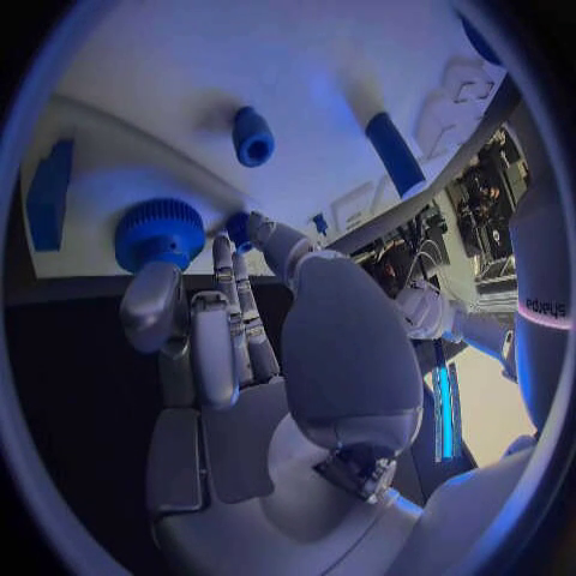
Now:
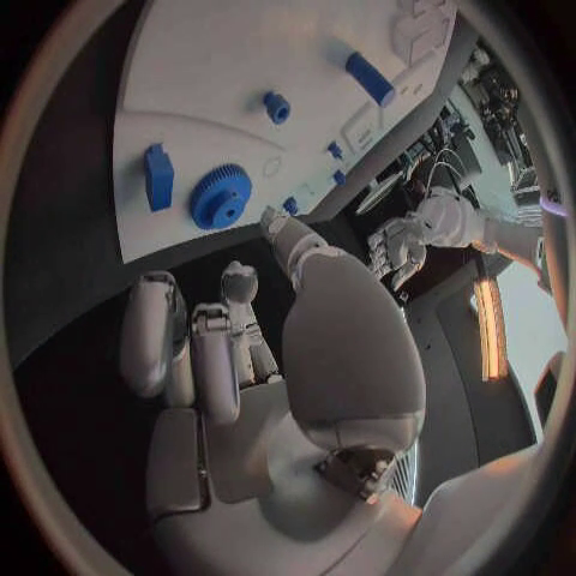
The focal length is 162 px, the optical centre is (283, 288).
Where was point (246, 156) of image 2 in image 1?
[199, 198]
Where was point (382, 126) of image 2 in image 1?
[372, 211]
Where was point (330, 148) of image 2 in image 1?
[315, 219]
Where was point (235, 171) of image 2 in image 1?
[179, 213]
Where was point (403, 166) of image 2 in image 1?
[376, 247]
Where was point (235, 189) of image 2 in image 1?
[176, 239]
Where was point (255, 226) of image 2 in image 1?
[208, 278]
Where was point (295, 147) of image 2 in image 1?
[272, 206]
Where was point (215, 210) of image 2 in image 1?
[137, 263]
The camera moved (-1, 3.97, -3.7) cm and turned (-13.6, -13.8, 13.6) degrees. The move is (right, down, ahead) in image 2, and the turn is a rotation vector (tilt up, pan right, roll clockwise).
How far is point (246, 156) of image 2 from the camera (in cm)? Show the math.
Match in image 1: (199, 198)
Lens distortion: too large to triangulate
Estimated depth: about 12.5 cm
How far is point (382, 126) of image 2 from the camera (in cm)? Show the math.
Match in image 1: (372, 211)
Lens distortion: too large to triangulate
Estimated depth: about 19.9 cm
